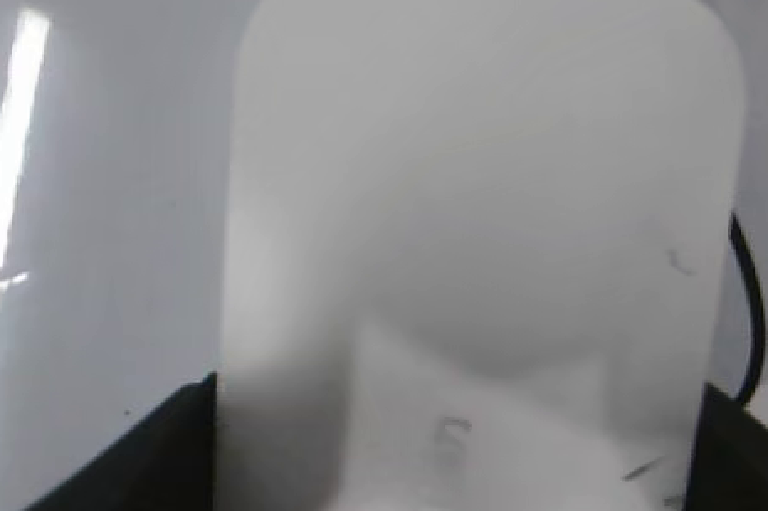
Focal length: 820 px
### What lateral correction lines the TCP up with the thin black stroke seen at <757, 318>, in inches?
About 1.9 in right.

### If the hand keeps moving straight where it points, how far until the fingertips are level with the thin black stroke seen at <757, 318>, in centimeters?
That'd be 1.1 cm.

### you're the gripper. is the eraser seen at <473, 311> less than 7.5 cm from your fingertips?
Yes.

